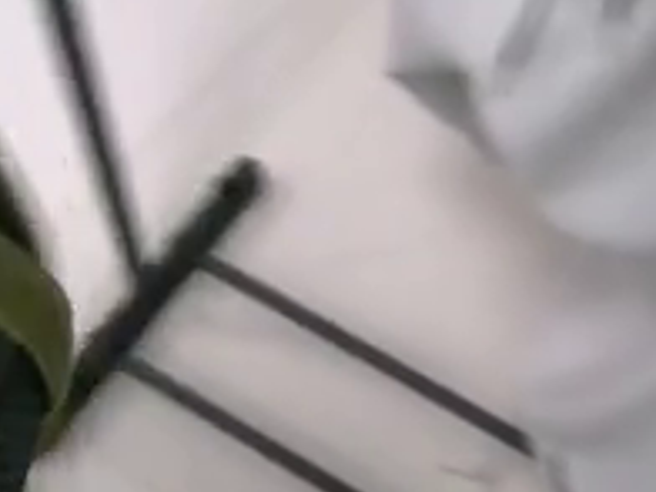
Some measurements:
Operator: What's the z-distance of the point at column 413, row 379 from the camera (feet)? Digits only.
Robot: 3.8
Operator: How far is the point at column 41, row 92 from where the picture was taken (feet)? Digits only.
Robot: 4.4
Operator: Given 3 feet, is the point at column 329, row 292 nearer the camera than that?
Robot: no
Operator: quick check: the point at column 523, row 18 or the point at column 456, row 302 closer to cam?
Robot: point at column 523, row 18
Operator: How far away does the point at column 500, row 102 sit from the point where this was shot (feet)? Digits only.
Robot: 1.7
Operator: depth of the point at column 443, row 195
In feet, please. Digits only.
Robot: 4.2
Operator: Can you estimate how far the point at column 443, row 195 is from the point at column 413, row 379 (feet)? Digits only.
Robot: 0.8
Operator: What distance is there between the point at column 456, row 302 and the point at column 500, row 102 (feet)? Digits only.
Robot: 2.3
